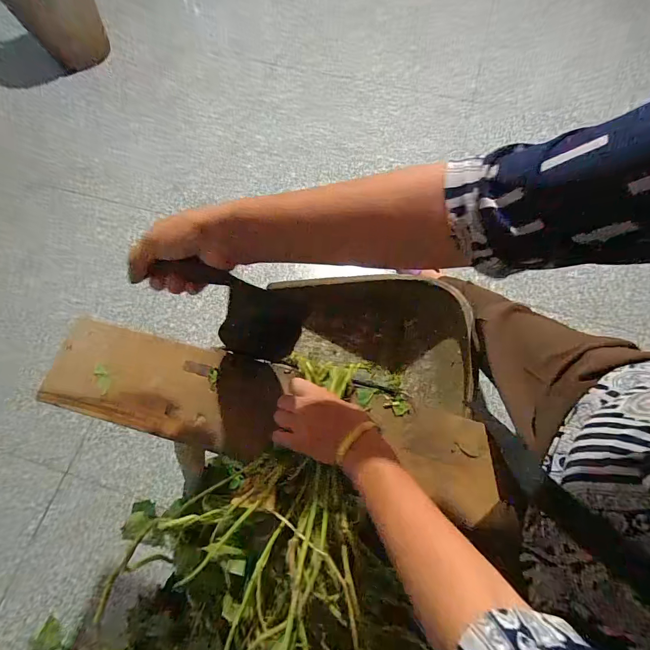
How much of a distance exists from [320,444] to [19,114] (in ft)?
6.093

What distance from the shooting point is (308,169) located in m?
1.277

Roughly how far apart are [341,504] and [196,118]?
58.54 inches

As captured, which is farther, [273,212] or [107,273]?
[107,273]

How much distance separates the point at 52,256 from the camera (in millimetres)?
1167

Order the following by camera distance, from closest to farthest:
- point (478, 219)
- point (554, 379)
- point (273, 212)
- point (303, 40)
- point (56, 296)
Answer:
point (478, 219) < point (273, 212) < point (554, 379) < point (56, 296) < point (303, 40)

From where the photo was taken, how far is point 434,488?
0.444 m

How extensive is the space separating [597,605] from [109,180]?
1565mm

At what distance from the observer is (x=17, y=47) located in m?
1.400

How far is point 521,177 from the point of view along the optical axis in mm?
232

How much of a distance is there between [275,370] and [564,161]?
0.389 metres

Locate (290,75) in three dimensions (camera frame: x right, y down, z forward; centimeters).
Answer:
(-13.5, -98.6, 141.8)

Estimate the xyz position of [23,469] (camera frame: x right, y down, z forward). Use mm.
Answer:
(-780, 375, 928)

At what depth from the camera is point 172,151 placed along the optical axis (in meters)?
1.293

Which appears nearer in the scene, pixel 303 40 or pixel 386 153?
pixel 386 153

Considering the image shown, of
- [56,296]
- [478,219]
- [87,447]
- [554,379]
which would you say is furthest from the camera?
[56,296]

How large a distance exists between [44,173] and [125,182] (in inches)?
13.06

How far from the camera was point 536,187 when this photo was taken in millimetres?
228

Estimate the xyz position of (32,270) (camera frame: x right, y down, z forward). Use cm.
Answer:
(-92.9, -17.4, 114.0)

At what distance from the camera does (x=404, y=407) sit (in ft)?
1.568

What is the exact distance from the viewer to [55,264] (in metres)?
1.156

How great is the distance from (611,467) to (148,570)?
93.4cm
